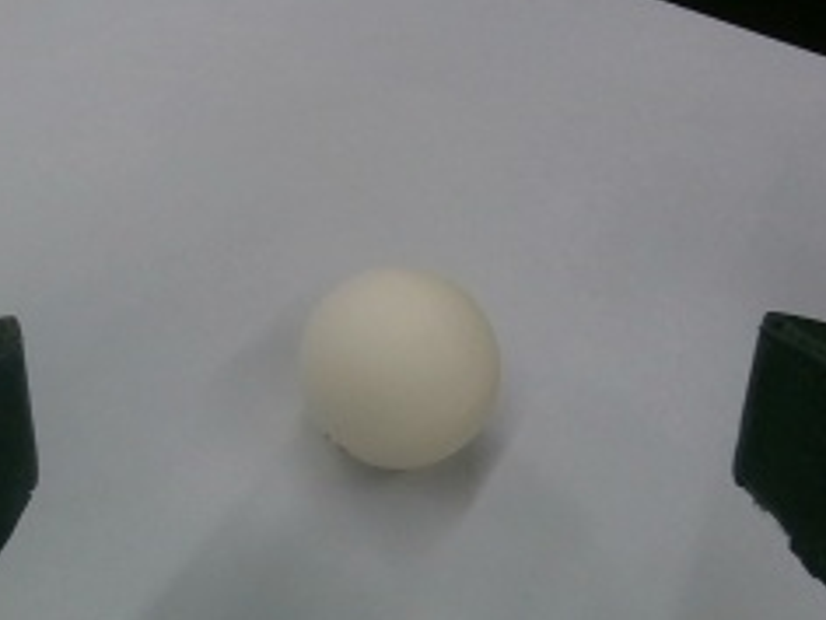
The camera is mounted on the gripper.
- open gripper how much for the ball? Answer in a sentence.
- The ball is approximately 37 millimetres in width.
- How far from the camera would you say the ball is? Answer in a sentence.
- The depth of the ball is 136 millimetres.
